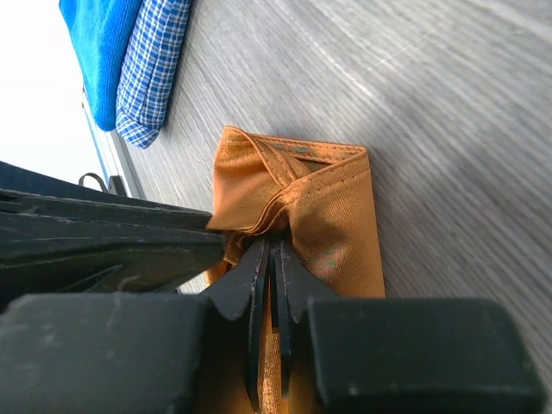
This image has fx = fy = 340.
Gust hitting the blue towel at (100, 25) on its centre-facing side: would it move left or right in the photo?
left
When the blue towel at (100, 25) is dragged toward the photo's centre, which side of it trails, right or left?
left
